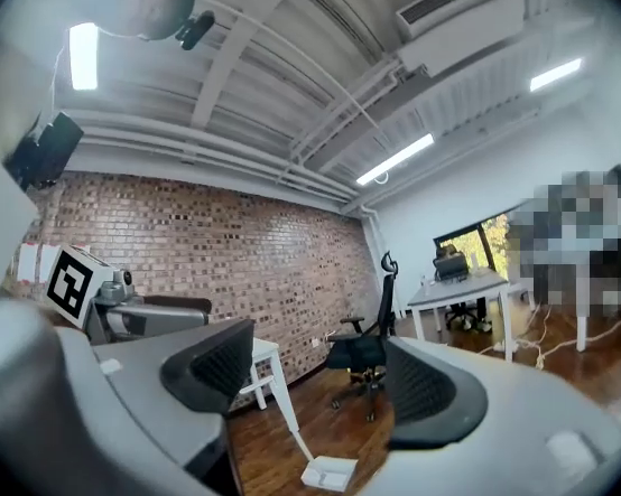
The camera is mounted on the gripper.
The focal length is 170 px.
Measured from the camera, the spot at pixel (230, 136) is 170.1 cm away.
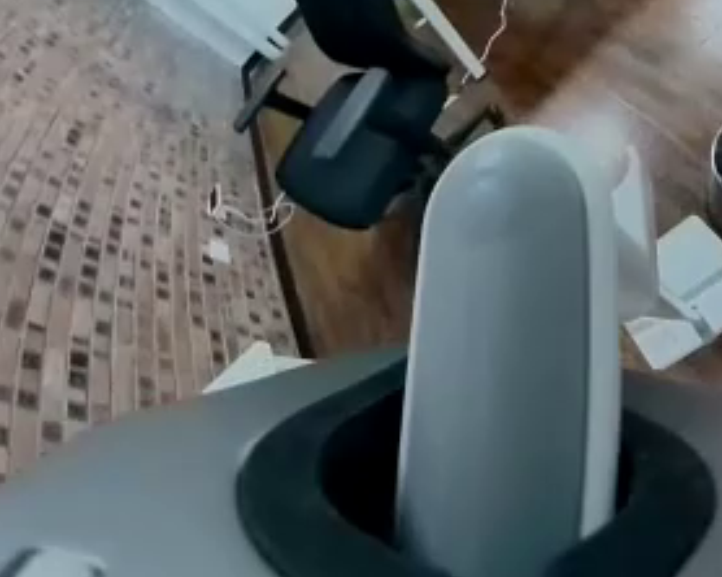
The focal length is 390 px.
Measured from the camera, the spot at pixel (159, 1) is 236.8 cm away.
